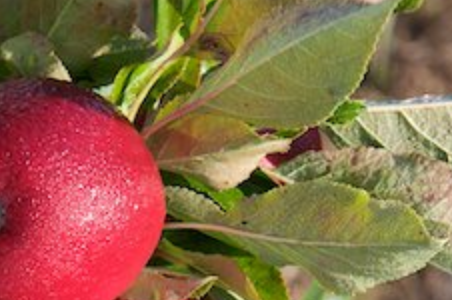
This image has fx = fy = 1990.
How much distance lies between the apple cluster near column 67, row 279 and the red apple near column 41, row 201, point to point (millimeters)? 25 millimetres
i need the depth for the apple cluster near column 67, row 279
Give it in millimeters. 592 millimetres
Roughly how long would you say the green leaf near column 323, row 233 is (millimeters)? 85 millimetres
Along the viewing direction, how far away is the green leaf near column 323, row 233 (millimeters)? 618 millimetres
